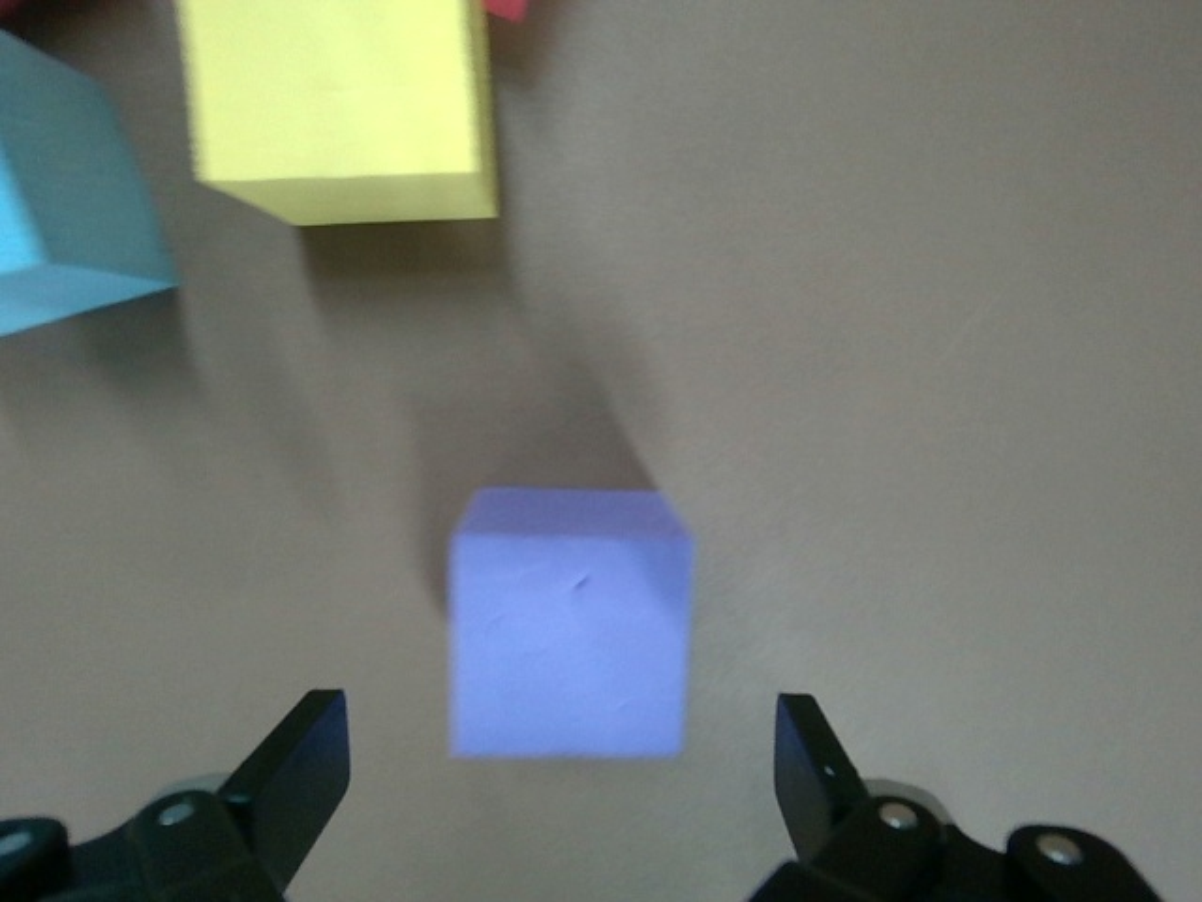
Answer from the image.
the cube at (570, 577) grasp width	6 centimeters.
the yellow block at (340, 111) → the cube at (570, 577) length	12 centimeters.
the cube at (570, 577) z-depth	18 centimeters.
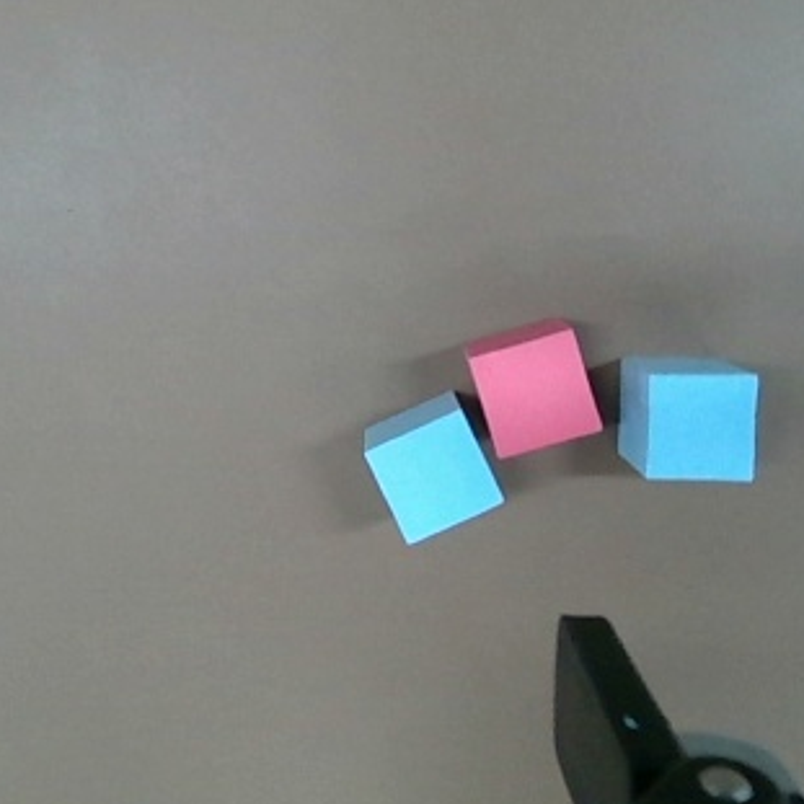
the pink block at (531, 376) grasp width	6 centimeters.
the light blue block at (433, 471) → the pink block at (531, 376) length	8 centimeters.
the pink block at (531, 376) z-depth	56 centimeters.
